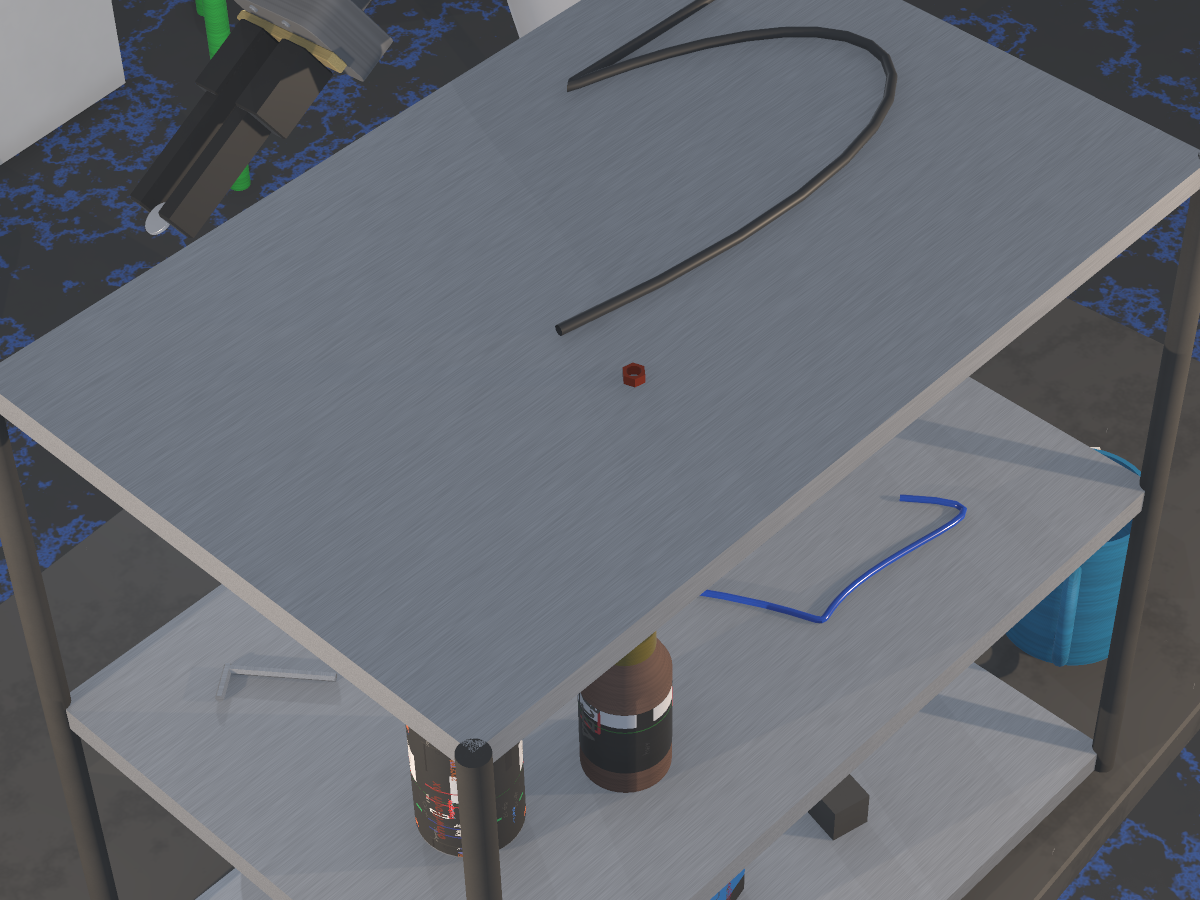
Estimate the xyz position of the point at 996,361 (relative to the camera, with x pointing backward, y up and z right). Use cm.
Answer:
(-186.1, 6.1, 27.4)

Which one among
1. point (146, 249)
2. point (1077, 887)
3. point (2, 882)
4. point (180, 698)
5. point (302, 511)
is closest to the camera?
point (302, 511)

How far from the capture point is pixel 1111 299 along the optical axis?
3189 millimetres

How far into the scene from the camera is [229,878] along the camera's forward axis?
60.62 inches

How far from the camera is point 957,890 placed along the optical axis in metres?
1.528

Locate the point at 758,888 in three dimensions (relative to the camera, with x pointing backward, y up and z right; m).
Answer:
(-1.529, -0.249, 0.090)

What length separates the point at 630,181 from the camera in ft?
4.195

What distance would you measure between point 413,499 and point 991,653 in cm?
63.9

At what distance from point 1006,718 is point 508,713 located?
0.636 meters

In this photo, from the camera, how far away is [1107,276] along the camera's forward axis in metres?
3.218

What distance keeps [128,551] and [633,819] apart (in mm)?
570

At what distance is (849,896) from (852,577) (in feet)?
0.743

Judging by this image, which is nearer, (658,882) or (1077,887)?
(658,882)

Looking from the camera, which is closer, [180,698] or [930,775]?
[180,698]

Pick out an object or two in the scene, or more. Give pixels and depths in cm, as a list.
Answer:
- nut (633, 370): 118.2 cm

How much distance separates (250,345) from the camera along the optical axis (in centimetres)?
120.0

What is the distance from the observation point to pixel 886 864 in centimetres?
154.0

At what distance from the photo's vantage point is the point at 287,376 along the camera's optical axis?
118.6 cm
